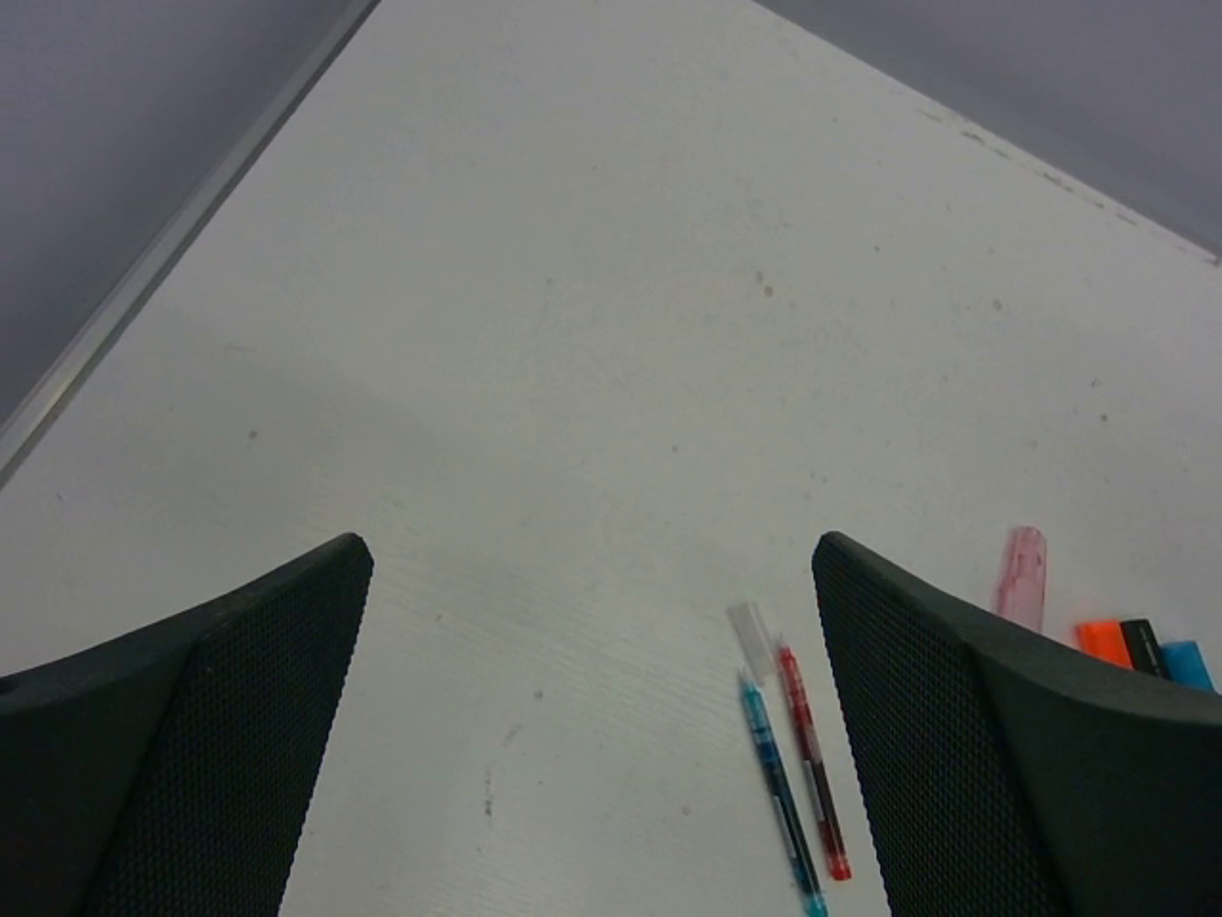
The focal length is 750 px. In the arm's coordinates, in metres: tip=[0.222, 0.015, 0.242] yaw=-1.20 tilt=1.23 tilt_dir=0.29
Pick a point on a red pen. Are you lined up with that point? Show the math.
Red pen: at (799, 707)
Going straight down, the gripper lands at: (486, 687)
Gap right in the picture ≈ 0.163 m
Gap up in the picture ≈ -0.008 m
Picture right, in the arm's axes = (cos(yaw), sin(yaw)) = (cos(-1.20), sin(-1.20)) = (0.362, -0.932)
Picture up, in the arm's axes = (-sin(yaw), cos(yaw)) = (0.932, 0.362)
Move = gap right × picture right + gap up × picture up = 0.163 × (0.362, -0.932) + (-0.008) × (0.932, 0.362) = (0.052, -0.155) m
New position = tip + move = (0.222, 0.015) + (0.052, -0.155) = (0.274, -0.140) m
Length of the move = √(0.052² + (-0.155)²) = 0.163 m
Lined up (within 0.02 m)? 0.163 ≥ 0.02, so no
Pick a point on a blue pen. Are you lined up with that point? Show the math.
Blue pen: at (753, 702)
Going straight down, the gripper lands at: (486, 687)
Gap right in the picture ≈ 0.137 m
Gap up in the picture ≈ -0.005 m
Picture right, in the arm's axes = (cos(yaw), sin(yaw)) = (cos(-1.20), sin(-1.20)) = (0.362, -0.932)
Picture up, in the arm's axes = (-sin(yaw), cos(yaw)) = (0.932, 0.362)
Move = gap right × picture right + gap up × picture up = 0.137 × (0.362, -0.932) + (-0.005) × (0.932, 0.362) = (0.045, -0.129) m
New position = tip + move = (0.222, 0.015) + (0.045, -0.129) = (0.267, -0.114) m
Length of the move = √(0.045² + (-0.129)²) = 0.137 m
Lined up (within 0.02 m)? 0.137 ≥ 0.02, so no
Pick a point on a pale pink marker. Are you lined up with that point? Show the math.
Pale pink marker: at (1024, 562)
Going straight down, the gripper lands at: (486, 687)
Gap right in the picture ≈ 0.322 m
Gap up in the picture ≈ 0.080 m
Picture right, in the arm's axes = (cos(yaw), sin(yaw)) = (cos(-1.20), sin(-1.20)) = (0.362, -0.932)
Picture up, in the arm's axes = (-sin(yaw), cos(yaw)) = (0.932, 0.362)
Move = gap right × picture right + gap up × picture up = 0.322 × (0.362, -0.932) + 0.080 × (0.932, 0.362) = (0.191, -0.271) m
New position = tip + move = (0.222, 0.015) + (0.191, -0.271) = (0.413, -0.256) m
Length of the move = √(0.191² + (-0.271)²) = 0.332 m
Lined up (within 0.02 m)? 0.332 ≥ 0.02, so no
